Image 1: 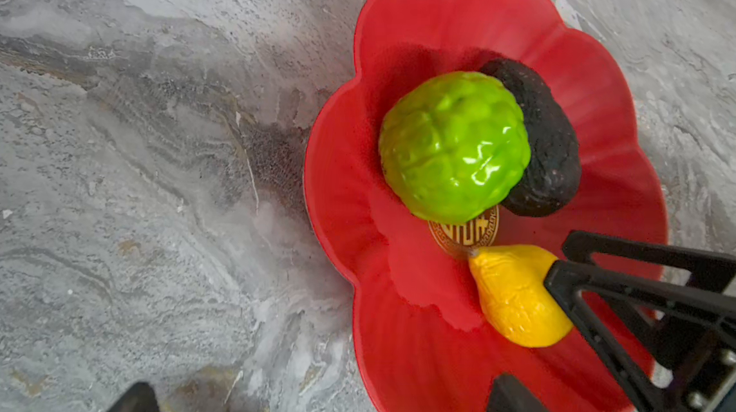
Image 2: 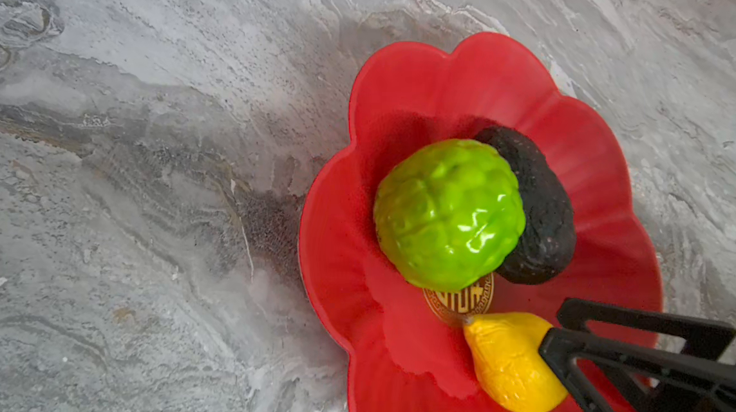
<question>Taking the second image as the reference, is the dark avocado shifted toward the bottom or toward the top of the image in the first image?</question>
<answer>Toward the top.</answer>
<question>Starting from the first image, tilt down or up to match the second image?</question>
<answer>Up.</answer>
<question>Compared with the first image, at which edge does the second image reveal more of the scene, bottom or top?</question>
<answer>Top.</answer>
